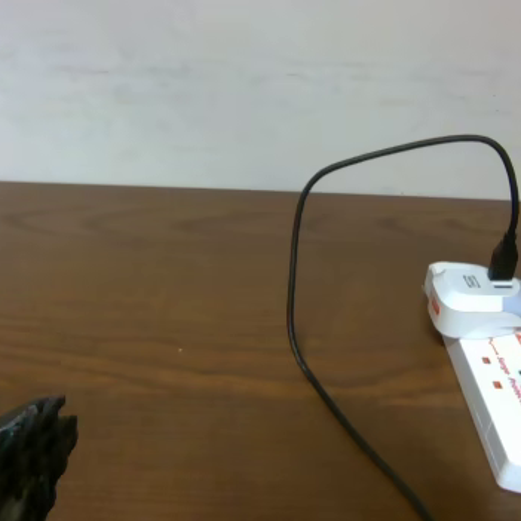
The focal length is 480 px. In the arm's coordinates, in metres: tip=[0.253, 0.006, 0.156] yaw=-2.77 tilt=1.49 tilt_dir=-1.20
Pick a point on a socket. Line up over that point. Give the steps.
Socket: at (499, 371)
Spot straight below the gripper: below the picture
Offset right in the picture ≈ 0.133 m
Offset up in the picture ≈ 0.173 m
Picture right, in the arm's axes = (cos(yaw), sin(yaw)) = (cos(-2.77), sin(-2.77)) = (-0.932, -0.363)
Picture up, in the arm's axes = (-sin(yaw), cos(yaw)) = (0.363, -0.932)
Move = offset right * picture right + offset up * picture up = 0.133 * (-0.932, -0.363) + 0.173 * (0.363, -0.932) = (-0.061, -0.210) m
New position = tip + move = (0.253, 0.006) + (-0.061, -0.210) = (0.192, -0.204) m
Distance to move = sqrt((-0.061)^2 + (-0.210)^2) = 0.219 m
Lined up to begin with (within 0.02 m)? 0.219 >= 0.02, so no
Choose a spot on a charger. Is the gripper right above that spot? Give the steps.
Charger: at (478, 302)
Spot straight below the gripper: below the picture
Offset right in the picture ≈ 0.126 m
Offset up in the picture ≈ 0.210 m
Picture right, in the arm's axes = (cos(yaw), sin(yaw)) = (cos(-2.77), sin(-2.77)) = (-0.932, -0.363)
Picture up, in the arm's axes = (-sin(yaw), cos(yaw)) = (0.363, -0.932)
Move = offset right * picture right + offset up * picture up = 0.126 * (-0.932, -0.363) + 0.210 * (0.363, -0.932) = (-0.041, -0.241) m
New position = tip + move = (0.253, 0.006) + (-0.041, -0.241) = (0.212, -0.235) m
Distance to move = sqrt((-0.041)^2 + (-0.241)^2) = 0.244 m
Lined up (within 0.02 m)? 0.244 >= 0.02, so no
